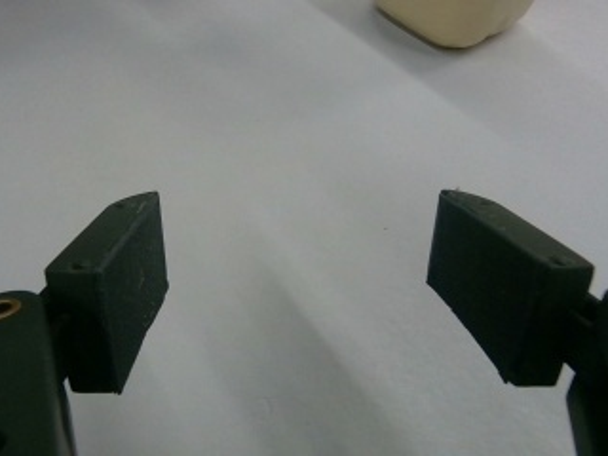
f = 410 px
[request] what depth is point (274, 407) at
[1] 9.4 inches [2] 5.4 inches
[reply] 2
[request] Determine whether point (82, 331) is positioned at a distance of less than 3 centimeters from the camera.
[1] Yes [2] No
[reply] 2
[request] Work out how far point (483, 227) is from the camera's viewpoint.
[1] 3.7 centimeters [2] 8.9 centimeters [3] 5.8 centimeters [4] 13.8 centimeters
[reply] 2
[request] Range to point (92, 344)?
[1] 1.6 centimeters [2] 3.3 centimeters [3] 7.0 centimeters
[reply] 3
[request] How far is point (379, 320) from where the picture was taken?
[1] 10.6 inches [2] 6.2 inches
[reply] 2
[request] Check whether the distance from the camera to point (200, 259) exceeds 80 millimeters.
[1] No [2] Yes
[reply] 2
